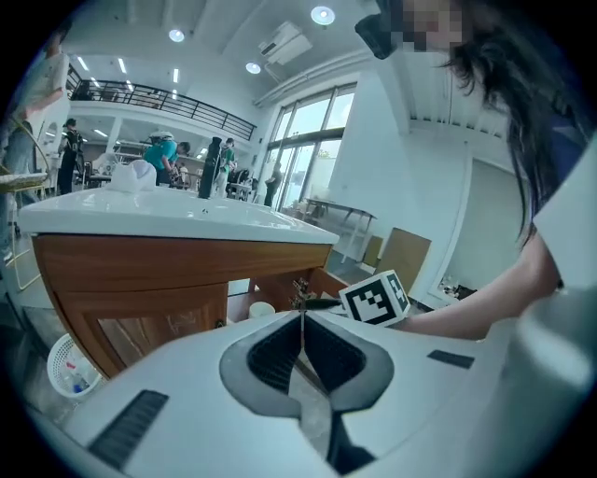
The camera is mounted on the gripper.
**dist pixel (363, 182) to pixel (186, 193) (m)? Just the number.**
2.62

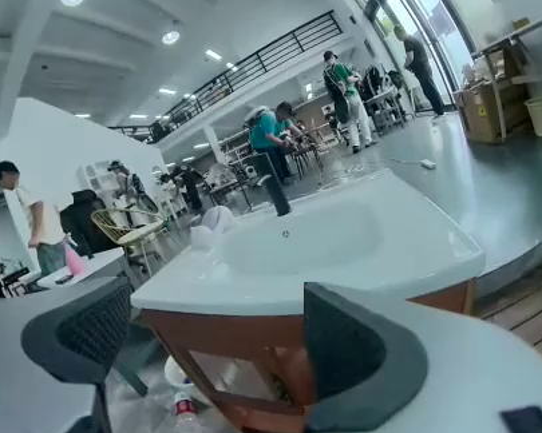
**dist pixel (327, 35) to pixel (246, 26) (m)? Just the number.**
2.51

